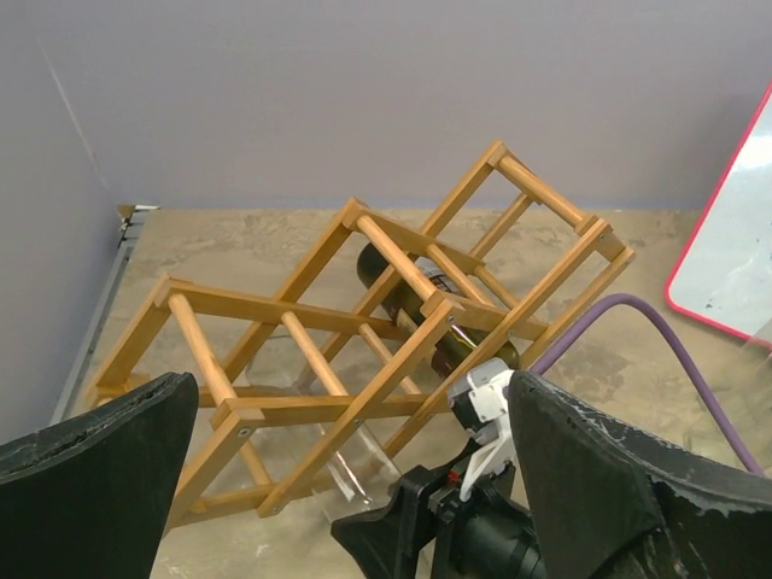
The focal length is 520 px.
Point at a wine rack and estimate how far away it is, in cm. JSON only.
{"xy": [251, 409], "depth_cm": 30.0}
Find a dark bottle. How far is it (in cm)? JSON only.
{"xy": [403, 304], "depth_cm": 52.5}
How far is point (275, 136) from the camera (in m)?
0.677
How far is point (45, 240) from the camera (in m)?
0.586
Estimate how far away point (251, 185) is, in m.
0.736
